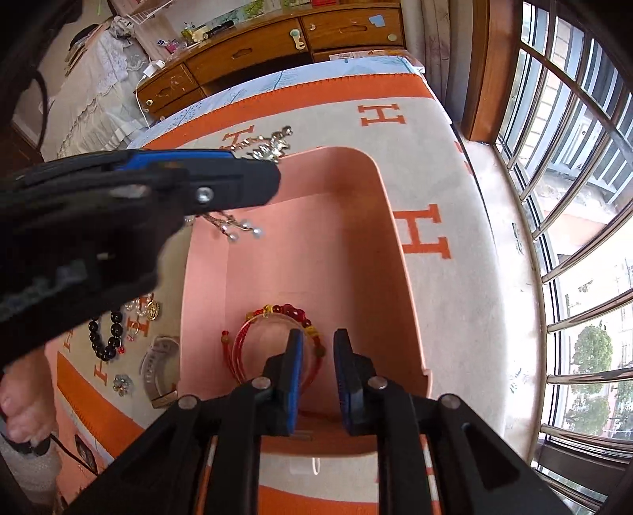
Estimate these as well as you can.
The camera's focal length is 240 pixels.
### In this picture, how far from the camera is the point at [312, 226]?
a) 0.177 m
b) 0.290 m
a

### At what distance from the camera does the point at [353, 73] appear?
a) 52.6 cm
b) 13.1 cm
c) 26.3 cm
c

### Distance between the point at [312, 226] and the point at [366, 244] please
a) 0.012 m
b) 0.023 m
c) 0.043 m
c

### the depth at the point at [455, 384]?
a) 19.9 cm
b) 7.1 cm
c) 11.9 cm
c

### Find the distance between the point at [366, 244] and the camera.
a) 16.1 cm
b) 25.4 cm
a

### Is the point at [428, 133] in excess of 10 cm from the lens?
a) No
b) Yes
b

